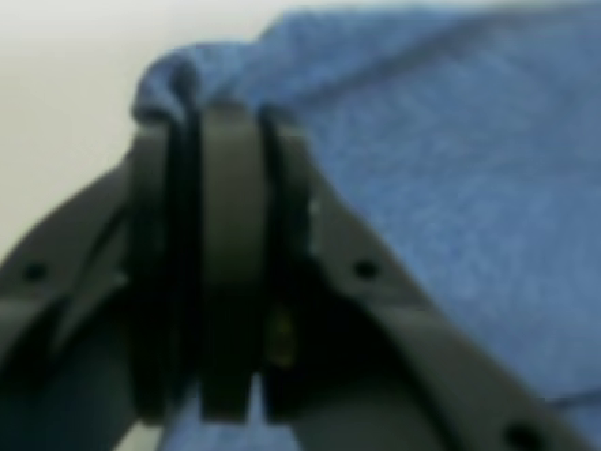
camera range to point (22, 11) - 32 centimetres
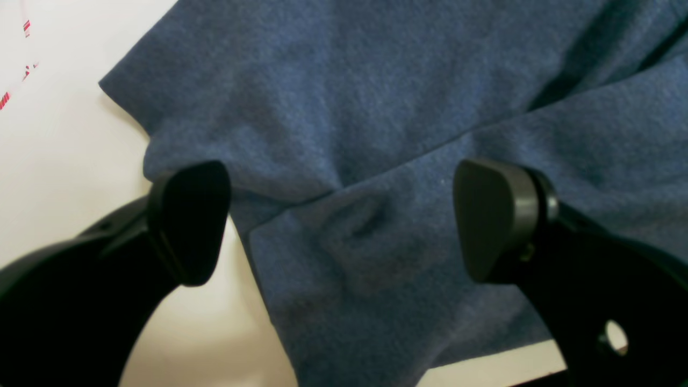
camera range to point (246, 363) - 22 centimetres
